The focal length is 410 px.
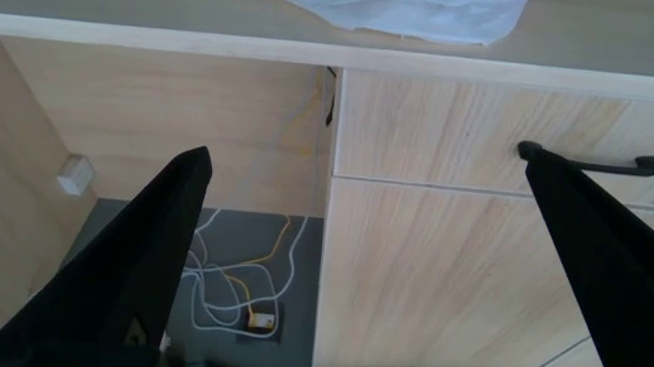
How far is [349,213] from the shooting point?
1.431 ft

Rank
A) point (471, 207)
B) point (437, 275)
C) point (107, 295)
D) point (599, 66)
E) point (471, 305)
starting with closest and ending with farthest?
point (107, 295) → point (599, 66) → point (471, 207) → point (437, 275) → point (471, 305)

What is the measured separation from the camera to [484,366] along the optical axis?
794 millimetres

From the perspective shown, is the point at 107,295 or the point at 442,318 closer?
the point at 107,295

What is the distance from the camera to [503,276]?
516 mm

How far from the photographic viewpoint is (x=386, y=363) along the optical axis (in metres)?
0.826

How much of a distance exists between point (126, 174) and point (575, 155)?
111.9cm

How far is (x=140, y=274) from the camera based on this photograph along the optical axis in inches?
3.43

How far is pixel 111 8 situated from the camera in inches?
12.48

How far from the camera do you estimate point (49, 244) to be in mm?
1096

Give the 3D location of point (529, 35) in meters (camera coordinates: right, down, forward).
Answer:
(0.154, -0.112, 0.307)

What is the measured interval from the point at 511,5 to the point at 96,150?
42.59 inches

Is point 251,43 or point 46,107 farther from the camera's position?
point 46,107

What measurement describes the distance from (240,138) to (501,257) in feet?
2.306

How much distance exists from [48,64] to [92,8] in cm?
72.6

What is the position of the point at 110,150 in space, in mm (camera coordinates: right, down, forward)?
(-558, -85, 1099)

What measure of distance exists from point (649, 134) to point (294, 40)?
0.939ft

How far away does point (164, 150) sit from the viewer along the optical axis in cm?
108.1

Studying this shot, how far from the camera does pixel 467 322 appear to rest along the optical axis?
63.8 centimetres

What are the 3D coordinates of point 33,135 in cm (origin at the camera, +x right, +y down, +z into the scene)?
(-67.4, -11.1, 98.1)

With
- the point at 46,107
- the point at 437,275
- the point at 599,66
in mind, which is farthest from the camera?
the point at 46,107

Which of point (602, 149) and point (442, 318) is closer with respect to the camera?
point (602, 149)

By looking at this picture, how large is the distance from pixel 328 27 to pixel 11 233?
1.003 metres
